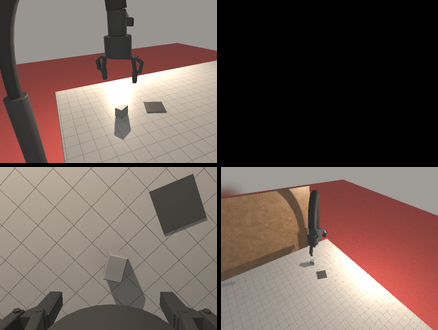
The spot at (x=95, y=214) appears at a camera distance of twenty-six centimetres.
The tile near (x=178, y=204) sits twenty-six centimetres from the camera.
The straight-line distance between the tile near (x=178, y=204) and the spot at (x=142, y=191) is five centimetres.
